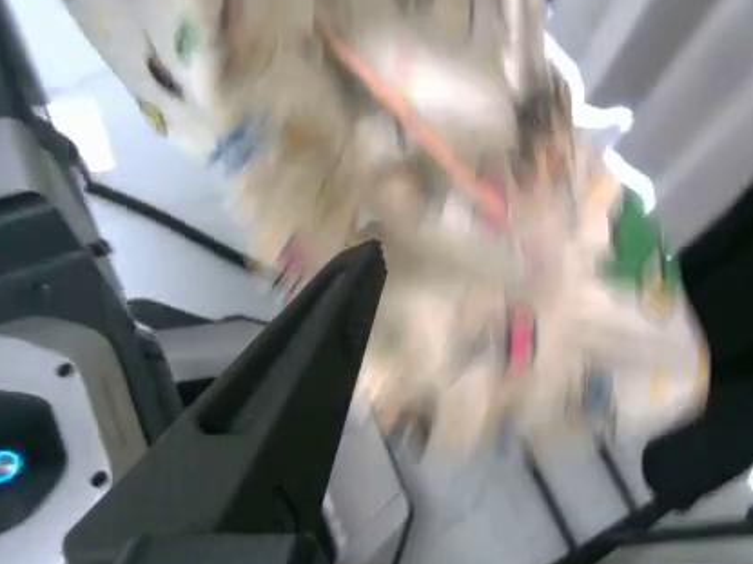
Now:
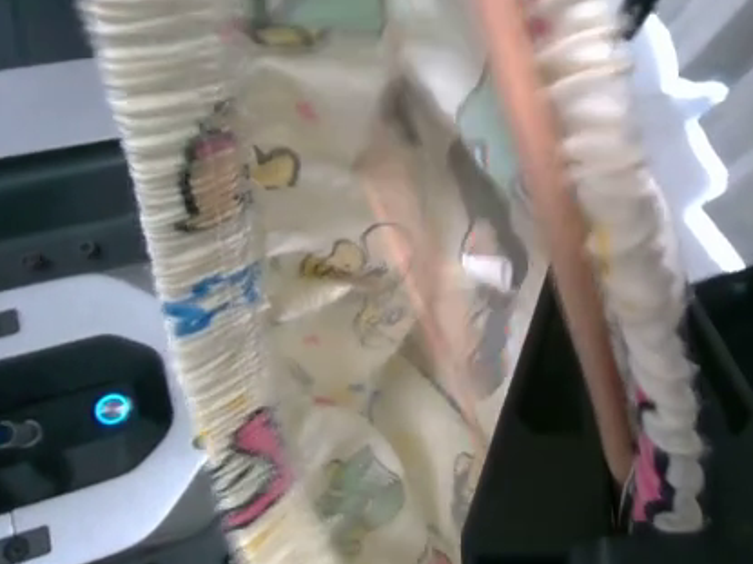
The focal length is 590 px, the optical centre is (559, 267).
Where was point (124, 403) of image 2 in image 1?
[15, 461]
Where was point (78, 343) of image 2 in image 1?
out of view
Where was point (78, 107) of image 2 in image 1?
out of view
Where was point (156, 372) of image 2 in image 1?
[50, 420]
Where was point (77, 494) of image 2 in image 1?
out of view
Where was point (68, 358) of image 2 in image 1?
out of view
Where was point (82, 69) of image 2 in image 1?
out of view
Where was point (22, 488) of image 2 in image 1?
out of view
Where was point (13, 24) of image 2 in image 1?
out of view
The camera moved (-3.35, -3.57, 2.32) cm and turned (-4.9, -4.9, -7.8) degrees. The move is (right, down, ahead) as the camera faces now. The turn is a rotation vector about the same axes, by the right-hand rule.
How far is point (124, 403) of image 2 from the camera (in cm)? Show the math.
Same point in image 1: (15, 461)
Lens distortion: too large to triangulate
Depth ≈ 29.9 cm
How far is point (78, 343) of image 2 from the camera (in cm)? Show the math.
Same point in image 1: out of view, so can't triangulate
Depth ≈ 29.3 cm
